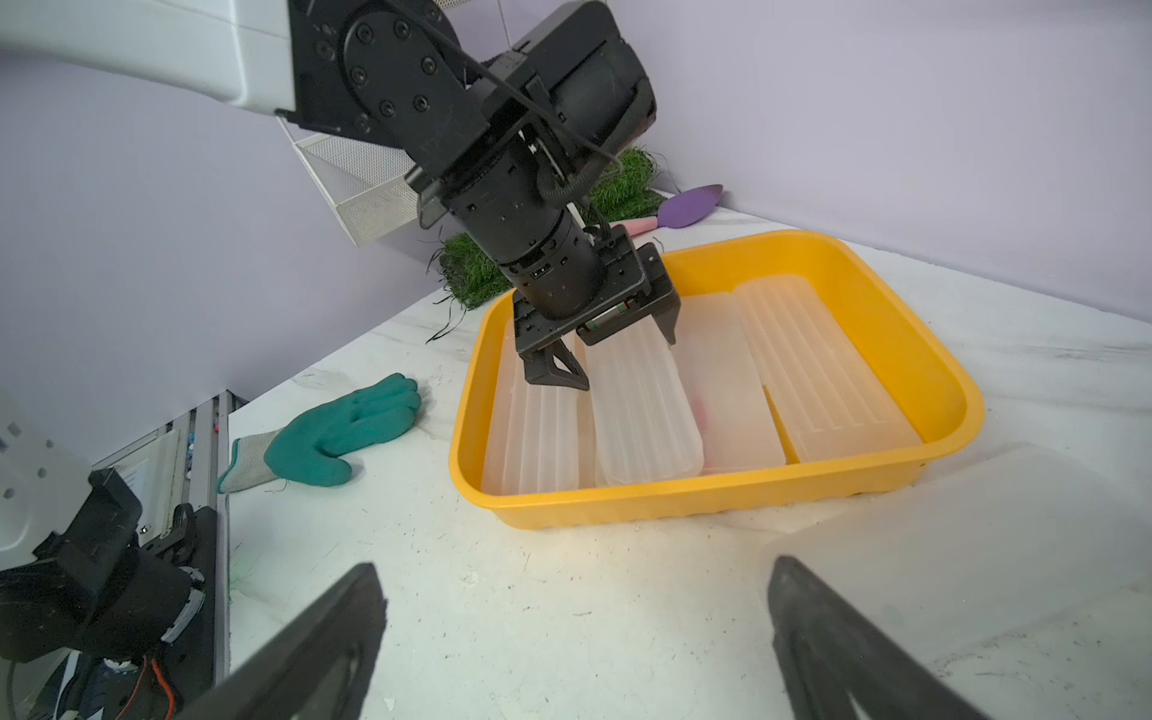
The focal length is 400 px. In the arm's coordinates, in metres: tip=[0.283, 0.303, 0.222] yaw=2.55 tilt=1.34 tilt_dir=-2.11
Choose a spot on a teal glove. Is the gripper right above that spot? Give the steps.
Teal glove: at (369, 416)
Spot straight below the gripper: below the picture
Gap right in the picture ≈ -0.264 m
Gap up in the picture ≈ 0.255 m
Picture right, in the arm's axes = (cos(yaw), sin(yaw)) = (cos(2.55), sin(2.55)) = (-0.830, 0.558)
Picture up, in the arm's axes = (-sin(yaw), cos(yaw)) = (-0.558, -0.830)
Move = gap right * picture right + gap up * picture up = -0.264 * (-0.830, 0.558) + 0.255 * (-0.558, -0.830) = (0.077, -0.359) m
New position = tip + move = (0.283, 0.303) + (0.077, -0.359) = (0.360, -0.056) m
Length of the move = sqrt(0.077^2 + (-0.359)^2) = 0.367 m
Lined up (within 0.02 m)? 0.367 >= 0.02, so no
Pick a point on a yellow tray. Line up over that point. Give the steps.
Yellow tray: at (933, 391)
Spot straight below the gripper: below the picture
Gap right in the picture ≈ 0.222 m
Gap up in the picture ≈ 0.155 m
Picture right, in the arm's axes = (cos(yaw), sin(yaw)) = (cos(2.55), sin(2.55)) = (-0.830, 0.558)
Picture up, in the arm's axes = (-sin(yaw), cos(yaw)) = (-0.558, -0.830)
Move = gap right * picture right + gap up * picture up = 0.222 * (-0.830, 0.558) + 0.155 * (-0.558, -0.830) = (-0.271, -0.005) m
New position = tip + move = (0.283, 0.303) + (-0.271, -0.005) = (0.012, 0.298) m
Length of the move = sqrt((-0.271)^2 + (-0.005)^2) = 0.271 m
Lined up already (within 0.02 m)? 0.271 >= 0.02, so no
